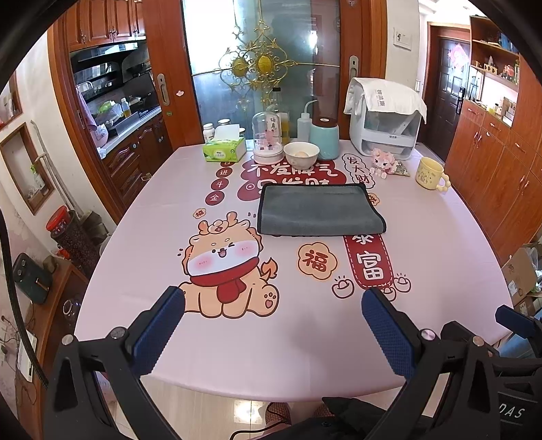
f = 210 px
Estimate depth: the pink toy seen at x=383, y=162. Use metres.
0.590 metres
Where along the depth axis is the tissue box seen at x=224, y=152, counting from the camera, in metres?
0.693 metres
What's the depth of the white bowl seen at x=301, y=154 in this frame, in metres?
0.649 metres
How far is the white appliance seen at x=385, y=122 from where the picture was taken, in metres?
0.613 metres
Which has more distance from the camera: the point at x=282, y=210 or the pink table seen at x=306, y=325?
the point at x=282, y=210
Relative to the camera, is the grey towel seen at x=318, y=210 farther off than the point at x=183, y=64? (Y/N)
N
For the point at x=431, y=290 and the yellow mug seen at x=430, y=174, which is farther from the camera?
the yellow mug seen at x=430, y=174
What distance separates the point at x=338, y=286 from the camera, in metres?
0.369 metres
